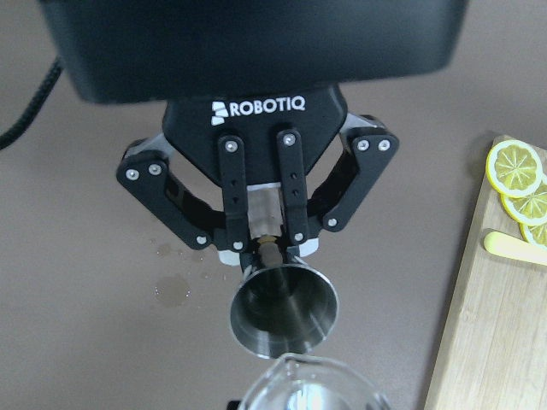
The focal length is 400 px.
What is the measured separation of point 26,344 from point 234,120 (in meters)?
0.303

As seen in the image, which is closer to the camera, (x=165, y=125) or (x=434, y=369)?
(x=165, y=125)

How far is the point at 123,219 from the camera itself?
0.360 m

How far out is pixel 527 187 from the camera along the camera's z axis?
1.270 feet

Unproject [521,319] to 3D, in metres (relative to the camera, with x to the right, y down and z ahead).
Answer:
(0.243, 0.113, 0.387)

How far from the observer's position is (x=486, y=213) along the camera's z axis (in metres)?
0.390

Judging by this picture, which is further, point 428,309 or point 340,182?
point 428,309

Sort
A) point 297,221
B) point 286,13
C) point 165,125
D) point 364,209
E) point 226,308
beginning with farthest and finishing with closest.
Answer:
point 364,209 → point 226,308 → point 297,221 → point 165,125 → point 286,13

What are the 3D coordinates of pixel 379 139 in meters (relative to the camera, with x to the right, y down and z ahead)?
(0.050, -0.030, 0.186)

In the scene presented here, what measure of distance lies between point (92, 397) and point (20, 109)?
0.264m

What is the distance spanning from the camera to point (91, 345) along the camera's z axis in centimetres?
34.8

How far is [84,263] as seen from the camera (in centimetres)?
35.3

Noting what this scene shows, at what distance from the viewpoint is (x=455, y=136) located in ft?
1.347

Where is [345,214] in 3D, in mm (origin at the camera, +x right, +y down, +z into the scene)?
(38, 6, 211)

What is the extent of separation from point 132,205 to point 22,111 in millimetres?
129

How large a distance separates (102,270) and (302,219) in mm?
231

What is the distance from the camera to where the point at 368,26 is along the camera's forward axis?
0.279ft

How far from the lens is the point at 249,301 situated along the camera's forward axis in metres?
0.215

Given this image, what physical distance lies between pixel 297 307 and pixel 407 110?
10.69 inches

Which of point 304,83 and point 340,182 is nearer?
point 304,83

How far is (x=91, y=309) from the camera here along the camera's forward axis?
13.80 inches

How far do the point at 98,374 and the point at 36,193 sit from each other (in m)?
0.170

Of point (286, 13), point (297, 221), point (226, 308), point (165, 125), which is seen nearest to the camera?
point (286, 13)
